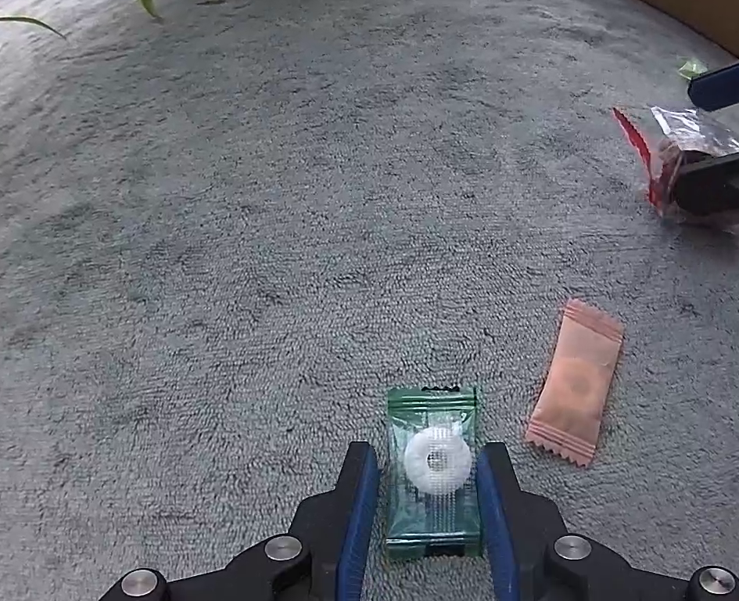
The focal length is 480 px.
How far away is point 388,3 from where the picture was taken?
235 mm

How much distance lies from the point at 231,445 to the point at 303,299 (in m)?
0.049

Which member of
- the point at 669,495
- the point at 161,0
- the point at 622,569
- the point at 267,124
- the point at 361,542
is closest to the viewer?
the point at 622,569

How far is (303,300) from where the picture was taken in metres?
0.148

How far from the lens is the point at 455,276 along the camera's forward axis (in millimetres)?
151

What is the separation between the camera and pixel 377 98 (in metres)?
0.192

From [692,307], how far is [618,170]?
0.065 metres

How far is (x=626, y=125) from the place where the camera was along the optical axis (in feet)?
0.521

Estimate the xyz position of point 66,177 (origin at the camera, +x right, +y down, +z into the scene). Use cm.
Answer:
(-13.6, -5.6, 18.0)

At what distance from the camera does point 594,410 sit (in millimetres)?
127

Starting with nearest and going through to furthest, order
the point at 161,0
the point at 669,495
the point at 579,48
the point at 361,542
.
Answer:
the point at 361,542 < the point at 669,495 < the point at 579,48 < the point at 161,0

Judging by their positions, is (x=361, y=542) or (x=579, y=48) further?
(x=579, y=48)

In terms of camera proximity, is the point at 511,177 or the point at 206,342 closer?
the point at 206,342

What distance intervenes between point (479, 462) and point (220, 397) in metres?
0.075

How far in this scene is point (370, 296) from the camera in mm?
148

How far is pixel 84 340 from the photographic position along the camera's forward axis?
144 millimetres

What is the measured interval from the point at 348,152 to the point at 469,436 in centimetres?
11.2

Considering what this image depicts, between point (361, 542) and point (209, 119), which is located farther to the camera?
point (209, 119)

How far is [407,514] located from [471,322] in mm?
60

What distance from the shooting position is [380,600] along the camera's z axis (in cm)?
10.7

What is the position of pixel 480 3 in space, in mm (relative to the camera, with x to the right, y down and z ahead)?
(59, -174, 236)

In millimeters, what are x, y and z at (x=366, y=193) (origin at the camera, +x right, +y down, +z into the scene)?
(-2, -38, 167)

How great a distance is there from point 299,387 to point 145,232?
85 mm
